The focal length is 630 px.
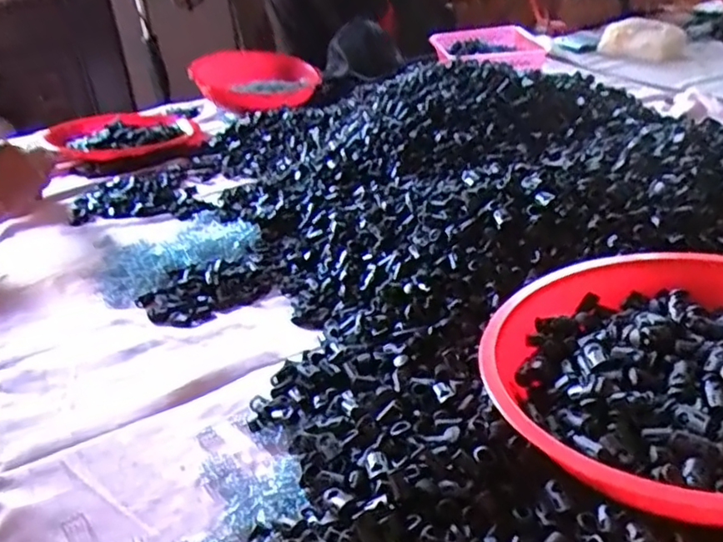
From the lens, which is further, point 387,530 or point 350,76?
point 350,76

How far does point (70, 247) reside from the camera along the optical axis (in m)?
0.834

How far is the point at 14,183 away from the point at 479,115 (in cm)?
62.8

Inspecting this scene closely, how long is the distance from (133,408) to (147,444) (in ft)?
0.160

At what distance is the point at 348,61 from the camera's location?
1299mm

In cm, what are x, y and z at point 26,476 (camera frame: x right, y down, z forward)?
(-24.8, 15.2, 46.7)

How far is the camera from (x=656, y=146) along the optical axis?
0.659 metres

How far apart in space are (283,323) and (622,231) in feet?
1.059

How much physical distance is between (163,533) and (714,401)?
35.9 centimetres

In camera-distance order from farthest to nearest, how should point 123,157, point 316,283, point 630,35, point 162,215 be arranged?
point 630,35
point 123,157
point 162,215
point 316,283

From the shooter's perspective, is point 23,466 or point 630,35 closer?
point 23,466

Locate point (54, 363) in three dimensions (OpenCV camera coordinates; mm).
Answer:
(-287, 86, 591)

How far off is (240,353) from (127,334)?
0.127 meters

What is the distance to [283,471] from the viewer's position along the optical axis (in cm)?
44.6

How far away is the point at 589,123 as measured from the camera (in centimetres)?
76.0

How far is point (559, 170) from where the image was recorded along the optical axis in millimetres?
622

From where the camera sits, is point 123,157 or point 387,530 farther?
point 123,157

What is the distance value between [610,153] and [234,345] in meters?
0.431

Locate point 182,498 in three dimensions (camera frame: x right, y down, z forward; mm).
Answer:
(-127, 161, 447)

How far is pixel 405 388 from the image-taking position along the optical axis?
1.542 ft

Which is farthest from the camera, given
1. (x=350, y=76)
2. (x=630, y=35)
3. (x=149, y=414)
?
(x=630, y=35)

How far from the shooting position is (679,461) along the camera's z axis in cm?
35.0

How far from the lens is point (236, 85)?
3.975 ft
